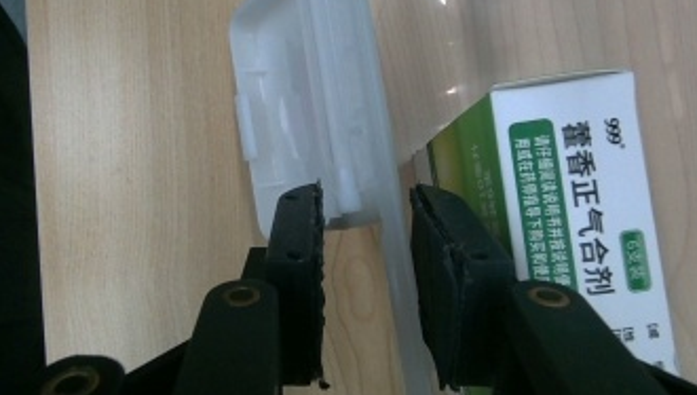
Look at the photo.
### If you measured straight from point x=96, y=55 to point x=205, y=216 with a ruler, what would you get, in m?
Somewhere around 0.083 m.

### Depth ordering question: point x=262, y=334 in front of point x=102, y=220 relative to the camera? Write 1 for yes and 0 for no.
1

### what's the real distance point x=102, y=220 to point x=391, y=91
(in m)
About 0.130 m apart.

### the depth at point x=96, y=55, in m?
Its depth is about 0.186 m.

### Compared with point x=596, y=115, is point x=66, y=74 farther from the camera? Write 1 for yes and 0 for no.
1

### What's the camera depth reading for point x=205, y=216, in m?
About 0.184 m.

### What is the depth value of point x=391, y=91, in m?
0.188 m from the camera.

